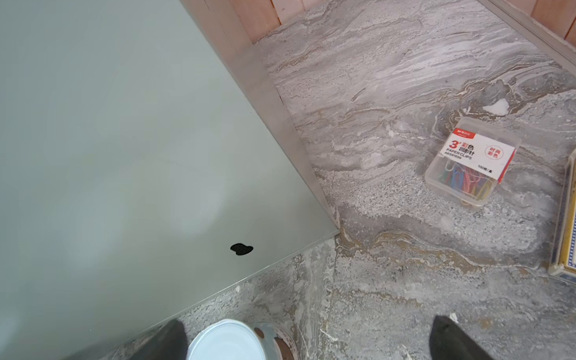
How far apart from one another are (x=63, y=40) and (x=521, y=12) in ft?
1.634

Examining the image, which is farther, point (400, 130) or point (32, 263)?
point (400, 130)

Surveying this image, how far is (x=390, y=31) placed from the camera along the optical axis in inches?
13.96

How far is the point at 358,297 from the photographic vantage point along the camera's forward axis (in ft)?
0.753

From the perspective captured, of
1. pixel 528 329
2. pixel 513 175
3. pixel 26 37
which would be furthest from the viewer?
pixel 513 175

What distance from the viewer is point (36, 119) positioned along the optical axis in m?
0.098

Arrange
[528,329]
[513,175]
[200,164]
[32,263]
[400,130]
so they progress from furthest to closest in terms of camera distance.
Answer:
[400,130] > [513,175] > [528,329] > [32,263] > [200,164]

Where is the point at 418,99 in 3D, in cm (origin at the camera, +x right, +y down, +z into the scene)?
(14.8, -8.5, 29.1)

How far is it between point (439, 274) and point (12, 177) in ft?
0.875

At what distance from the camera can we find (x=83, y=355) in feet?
1.007

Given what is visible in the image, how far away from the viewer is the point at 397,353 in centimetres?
20.1

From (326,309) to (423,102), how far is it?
0.228m

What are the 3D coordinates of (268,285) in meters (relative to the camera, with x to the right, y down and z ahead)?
(-0.019, 0.100, 0.267)

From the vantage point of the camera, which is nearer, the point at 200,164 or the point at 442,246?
the point at 200,164

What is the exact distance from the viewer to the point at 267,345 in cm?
19.0

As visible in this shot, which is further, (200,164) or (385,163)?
(385,163)

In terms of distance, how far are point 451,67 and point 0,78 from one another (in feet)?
1.160

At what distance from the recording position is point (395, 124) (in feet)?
0.947

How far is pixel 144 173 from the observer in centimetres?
13.0

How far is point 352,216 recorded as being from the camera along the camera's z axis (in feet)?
0.865

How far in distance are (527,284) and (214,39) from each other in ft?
0.837

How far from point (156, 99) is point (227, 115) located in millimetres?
27

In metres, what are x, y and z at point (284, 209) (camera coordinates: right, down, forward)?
(-0.003, 0.020, 0.192)
